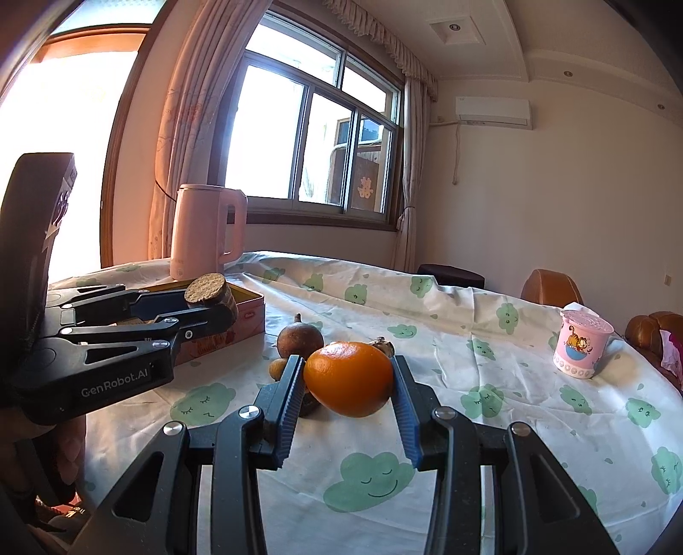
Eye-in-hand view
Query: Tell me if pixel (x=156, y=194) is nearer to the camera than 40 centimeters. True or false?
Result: False.
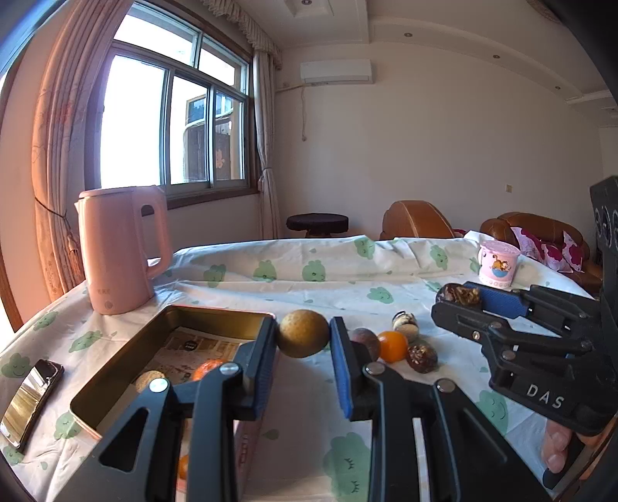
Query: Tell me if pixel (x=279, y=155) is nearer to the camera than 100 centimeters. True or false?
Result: False.
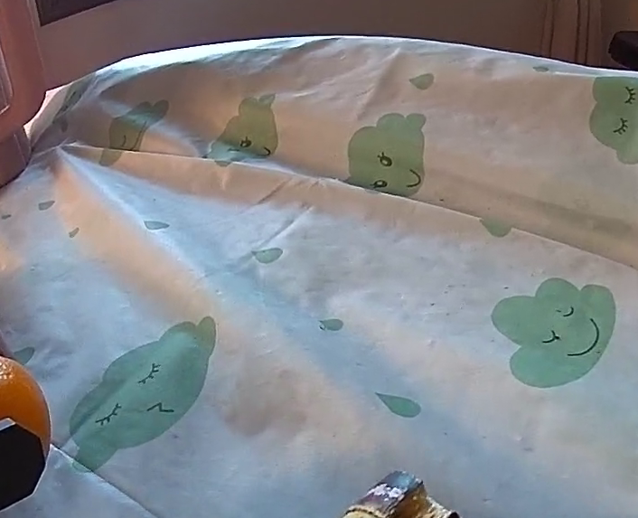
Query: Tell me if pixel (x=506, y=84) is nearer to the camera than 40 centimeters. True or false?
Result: True.
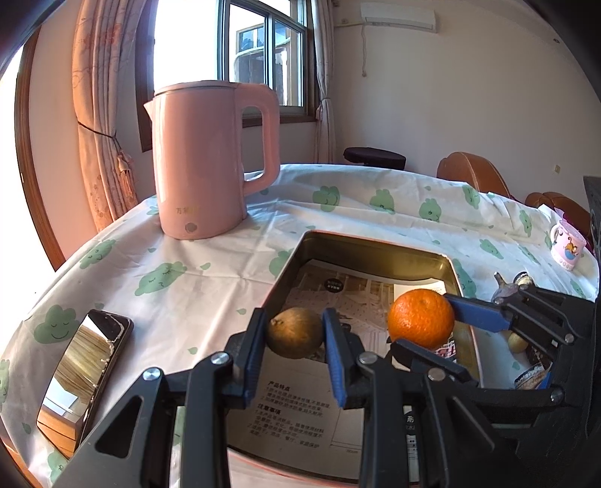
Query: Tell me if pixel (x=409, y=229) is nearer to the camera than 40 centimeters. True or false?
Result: True.
